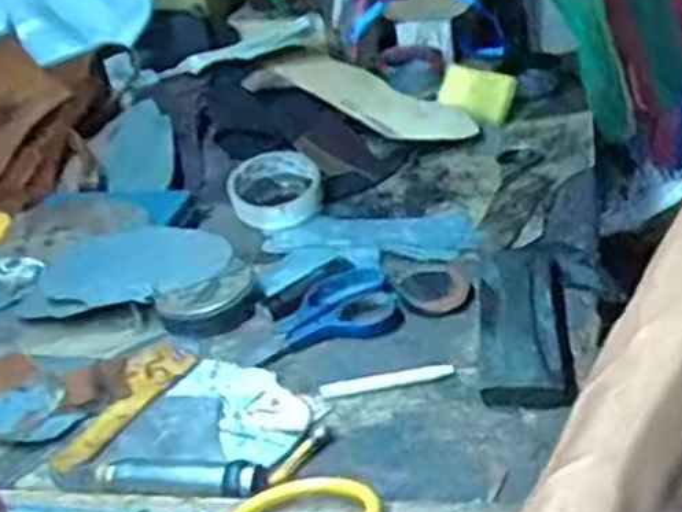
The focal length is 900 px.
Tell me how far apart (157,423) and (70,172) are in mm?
421

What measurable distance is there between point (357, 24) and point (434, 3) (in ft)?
0.305

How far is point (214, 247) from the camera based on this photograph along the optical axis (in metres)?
0.718

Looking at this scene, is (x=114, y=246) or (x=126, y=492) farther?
(x=114, y=246)

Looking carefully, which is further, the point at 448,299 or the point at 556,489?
the point at 448,299

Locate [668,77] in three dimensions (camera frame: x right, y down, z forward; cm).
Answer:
(38.1, -20.7, 102.7)

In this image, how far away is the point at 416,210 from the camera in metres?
0.815

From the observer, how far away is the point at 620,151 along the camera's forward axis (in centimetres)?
97.0

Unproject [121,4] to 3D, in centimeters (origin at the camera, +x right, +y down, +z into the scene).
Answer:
(-25.9, -29.7, 107.1)

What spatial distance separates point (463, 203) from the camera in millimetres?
811

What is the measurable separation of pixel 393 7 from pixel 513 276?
48.7cm

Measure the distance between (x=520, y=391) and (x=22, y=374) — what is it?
353mm

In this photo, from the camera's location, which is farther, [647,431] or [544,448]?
[544,448]

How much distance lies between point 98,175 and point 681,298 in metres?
0.688

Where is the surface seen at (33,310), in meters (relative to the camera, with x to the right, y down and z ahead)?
(-0.242, 0.043, 0.721)

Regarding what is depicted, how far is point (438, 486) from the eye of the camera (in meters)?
0.502

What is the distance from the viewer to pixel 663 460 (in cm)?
30.9

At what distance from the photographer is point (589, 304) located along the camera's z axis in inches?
24.31

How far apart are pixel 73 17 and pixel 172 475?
730 millimetres

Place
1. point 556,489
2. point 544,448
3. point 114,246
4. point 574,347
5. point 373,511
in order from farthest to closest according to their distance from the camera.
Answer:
1. point 114,246
2. point 574,347
3. point 544,448
4. point 373,511
5. point 556,489

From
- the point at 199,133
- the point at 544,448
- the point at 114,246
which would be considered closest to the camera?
the point at 544,448

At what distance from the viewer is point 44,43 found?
1.085m

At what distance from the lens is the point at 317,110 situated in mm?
941
